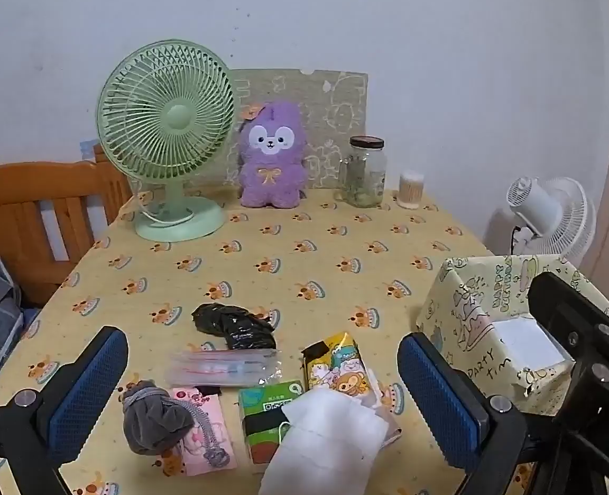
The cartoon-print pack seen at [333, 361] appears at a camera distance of 27 centimeters.
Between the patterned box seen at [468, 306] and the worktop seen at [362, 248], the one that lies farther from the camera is the worktop.
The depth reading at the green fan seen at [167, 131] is 39 centimeters.
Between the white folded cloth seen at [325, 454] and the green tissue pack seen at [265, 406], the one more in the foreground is the white folded cloth.
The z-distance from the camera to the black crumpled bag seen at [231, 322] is 31 centimeters.
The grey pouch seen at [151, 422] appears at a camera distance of 20 centimeters.
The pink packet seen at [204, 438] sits 21 centimeters from the camera.
